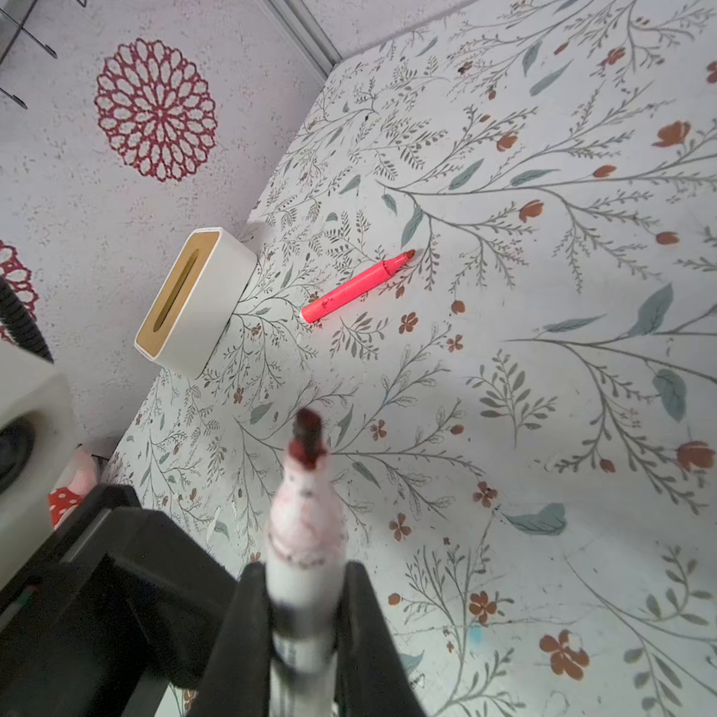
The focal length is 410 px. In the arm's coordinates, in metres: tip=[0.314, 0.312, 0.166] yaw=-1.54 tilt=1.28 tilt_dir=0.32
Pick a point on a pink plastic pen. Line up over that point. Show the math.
Pink plastic pen: at (385, 269)
Spot straight below the gripper: (539, 644)
Offset right in the image ≈ -0.026 m
Offset up in the image ≈ 0.242 m
Image right, in the arm's axes = (cos(yaw), sin(yaw)) = (cos(-1.54), sin(-1.54)) = (0.031, -1.000)
Image up, in the arm's axes = (-sin(yaw), cos(yaw)) = (1.000, 0.031)
Move = offset right * image right + offset up * image up = -0.026 * (0.031, -1.000) + 0.242 * (1.000, 0.031) = (0.241, 0.034) m
New position = tip + move = (0.314, 0.312) + (0.241, 0.034) = (0.555, 0.346) m
Distance to move = sqrt(0.241^2 + 0.034^2) = 0.243 m
Lined up to begin with (within 0.02 m)? 0.243 >= 0.02, so no
